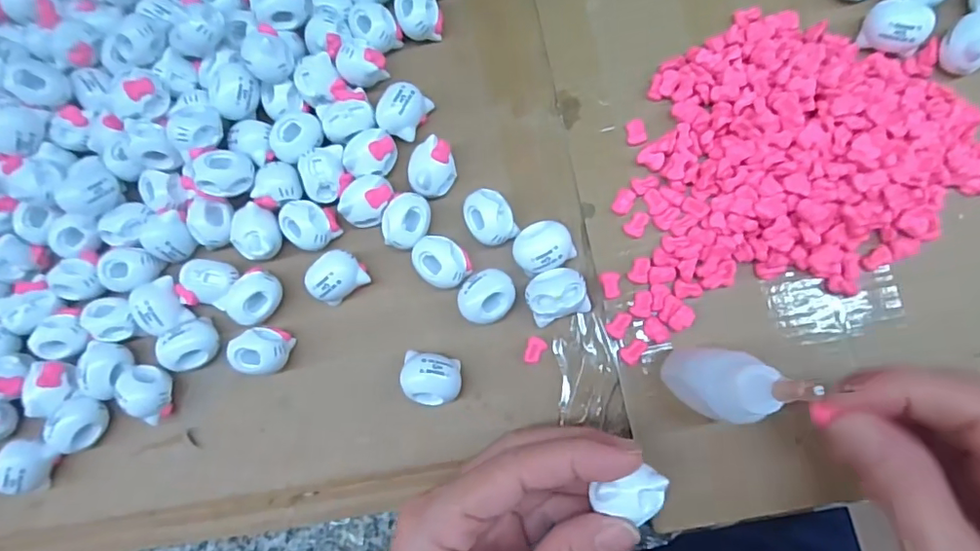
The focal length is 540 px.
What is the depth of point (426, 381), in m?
0.229
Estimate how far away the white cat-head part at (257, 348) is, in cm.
24.8
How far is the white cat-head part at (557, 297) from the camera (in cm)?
23.8
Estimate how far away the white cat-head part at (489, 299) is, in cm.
24.2
